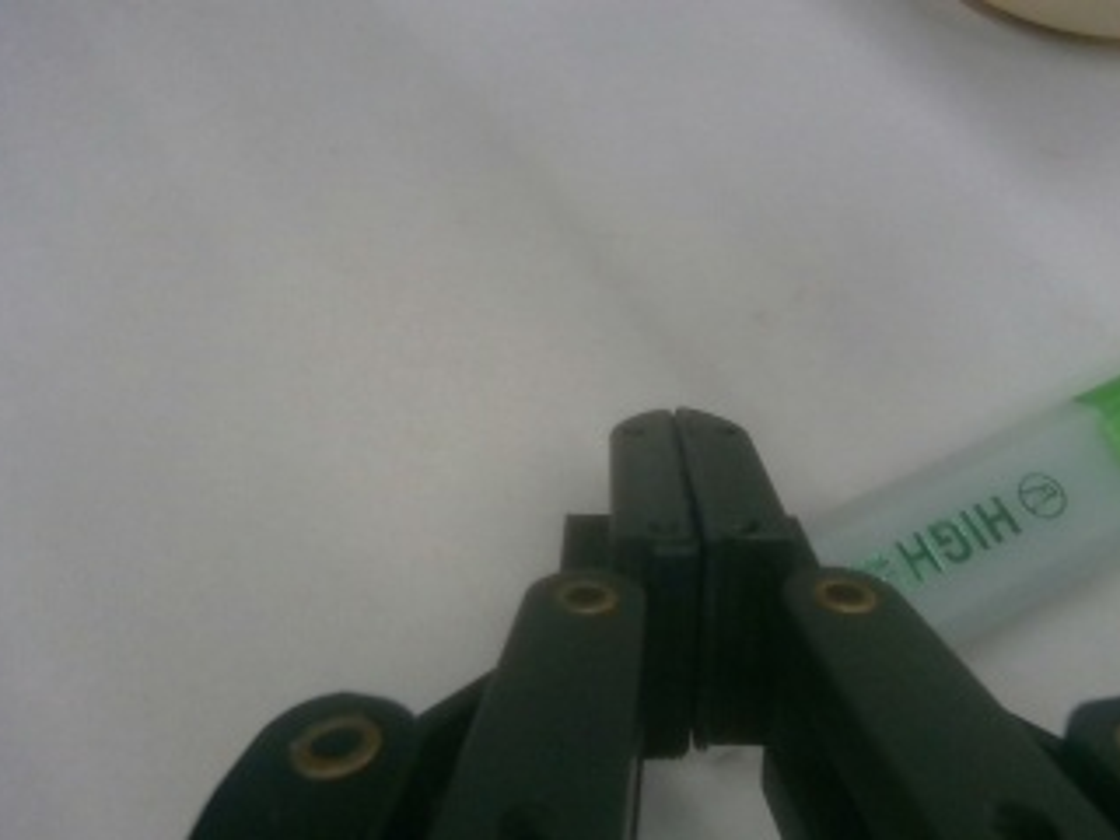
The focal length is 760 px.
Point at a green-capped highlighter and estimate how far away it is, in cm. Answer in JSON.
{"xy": [1034, 505], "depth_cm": 11.2}
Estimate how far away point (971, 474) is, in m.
0.113
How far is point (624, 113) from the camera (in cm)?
16.2
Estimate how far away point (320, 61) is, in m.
0.166
